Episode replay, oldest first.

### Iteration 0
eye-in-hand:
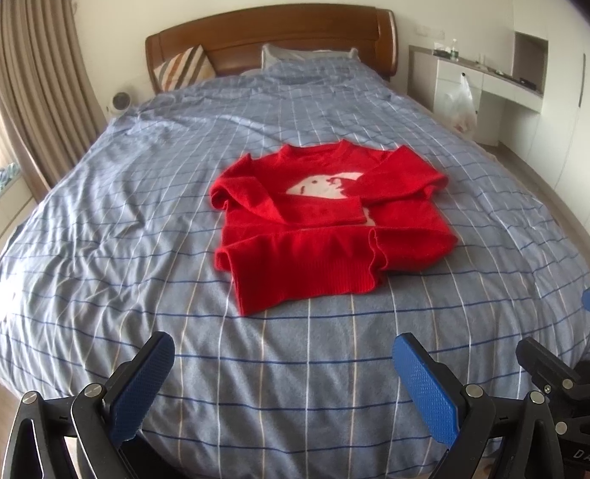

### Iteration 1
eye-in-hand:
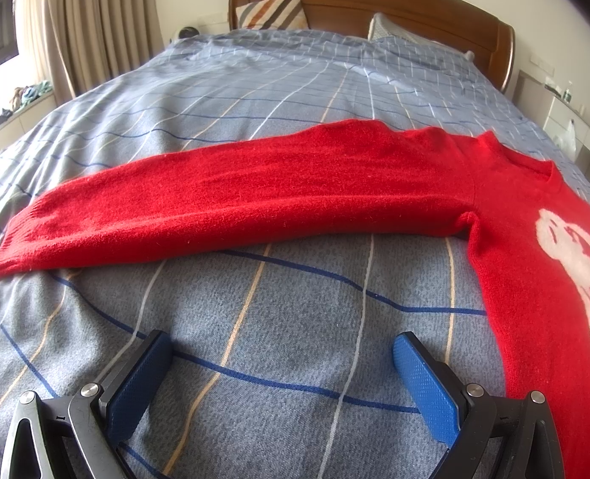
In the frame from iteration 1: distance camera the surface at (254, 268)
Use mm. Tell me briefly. 107 millimeters.
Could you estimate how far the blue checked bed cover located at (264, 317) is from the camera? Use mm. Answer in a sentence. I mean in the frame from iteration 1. That's 92 millimeters.

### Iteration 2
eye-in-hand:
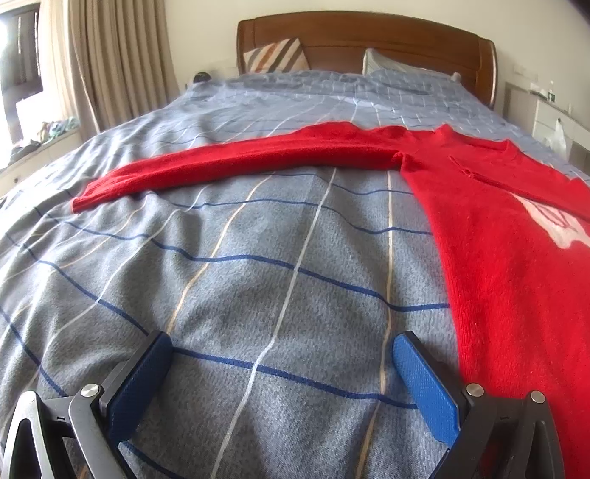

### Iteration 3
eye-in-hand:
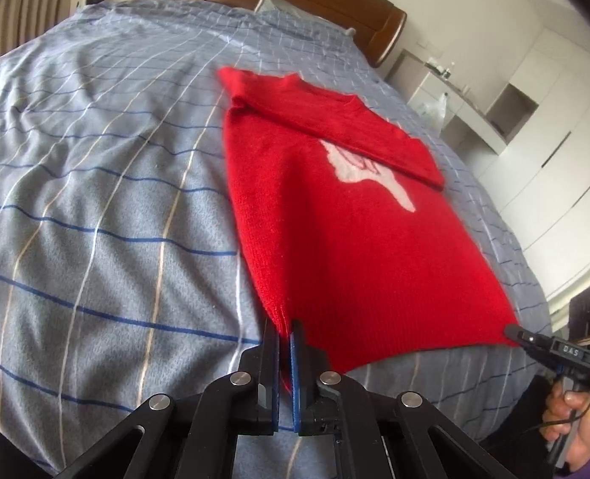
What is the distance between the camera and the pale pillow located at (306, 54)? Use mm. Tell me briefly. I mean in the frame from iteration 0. Looks like 1387 millimeters.
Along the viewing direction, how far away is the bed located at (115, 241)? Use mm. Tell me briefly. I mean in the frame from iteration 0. Around 400 millimeters.
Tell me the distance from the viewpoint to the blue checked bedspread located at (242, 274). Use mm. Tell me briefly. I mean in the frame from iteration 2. Depth: 116 millimeters.
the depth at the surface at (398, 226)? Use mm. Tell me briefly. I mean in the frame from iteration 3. Estimated at 246 millimeters.
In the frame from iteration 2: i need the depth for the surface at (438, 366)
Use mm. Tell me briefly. Looks like 69 millimeters.
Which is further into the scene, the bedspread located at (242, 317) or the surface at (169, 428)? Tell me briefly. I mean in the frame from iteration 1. The bedspread located at (242, 317), by depth.
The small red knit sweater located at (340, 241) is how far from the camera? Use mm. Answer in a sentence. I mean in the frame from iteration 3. It's roughly 195 millimeters from the lens.
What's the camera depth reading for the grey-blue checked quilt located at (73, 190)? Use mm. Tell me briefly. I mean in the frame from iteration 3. 134 millimeters from the camera.
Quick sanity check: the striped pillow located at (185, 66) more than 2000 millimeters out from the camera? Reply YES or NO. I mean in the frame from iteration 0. NO.
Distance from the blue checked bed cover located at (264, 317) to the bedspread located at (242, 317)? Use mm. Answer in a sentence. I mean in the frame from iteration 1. That's roughly 8 millimeters.
